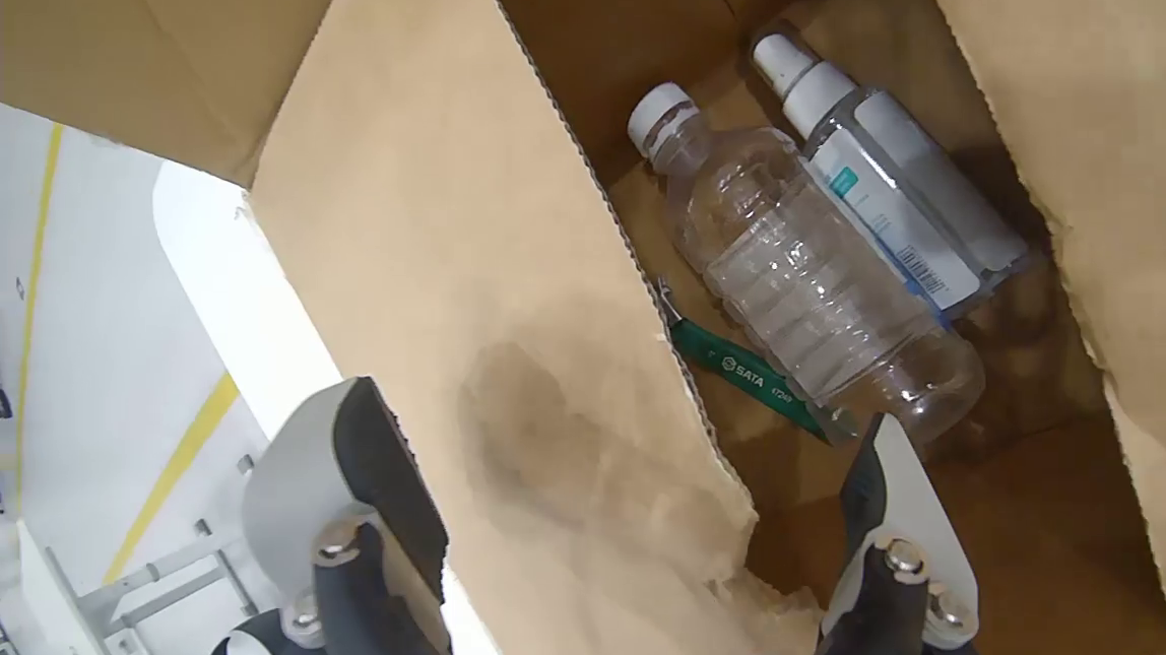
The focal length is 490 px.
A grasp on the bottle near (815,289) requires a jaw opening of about 5.6cm.
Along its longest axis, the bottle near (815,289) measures 18.7cm.
